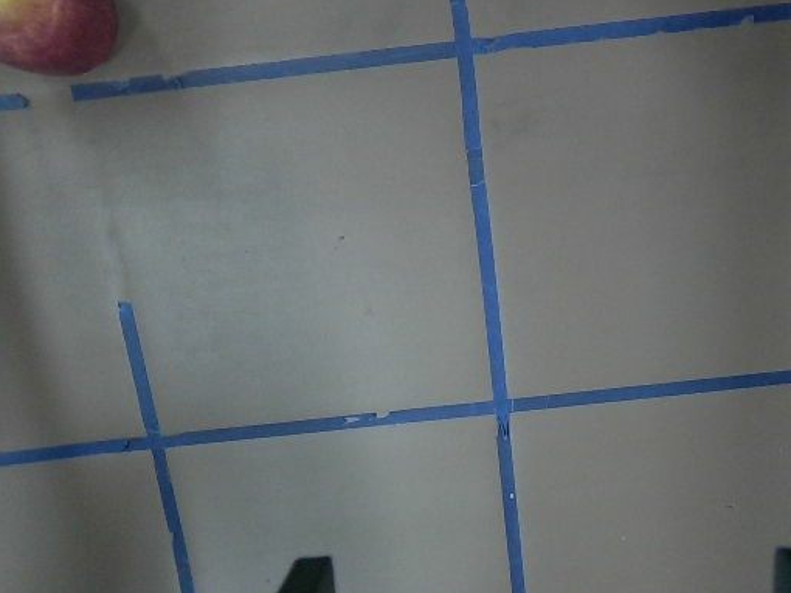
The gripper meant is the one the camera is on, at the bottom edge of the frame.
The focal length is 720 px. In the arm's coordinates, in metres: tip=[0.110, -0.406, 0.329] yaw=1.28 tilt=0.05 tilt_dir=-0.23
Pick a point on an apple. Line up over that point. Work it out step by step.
Apple: at (56, 13)
Spot straight below the gripper: (513, 315)
Gap right in the image ~ -0.249 m
Gap up in the image ~ 0.184 m
Image right, in the arm's axes = (cos(yaw), sin(yaw)) = (cos(1.28), sin(1.28)) = (0.287, 0.958)
Image up, in the arm's axes = (-sin(yaw), cos(yaw)) = (-0.958, 0.287)
Move = gap right * image right + gap up * image up = -0.249 * (0.287, 0.958) + 0.184 * (-0.958, 0.287) = (-0.248, -0.186) m
Goal = tip + move = (0.110, -0.406) + (-0.248, -0.186) = (-0.138, -0.592) m
Distance to move = sqrt((-0.248)**2 + (-0.186)**2) = 0.310 m
Already lined up (within 0.02 m)? 0.310 >= 0.02, so no
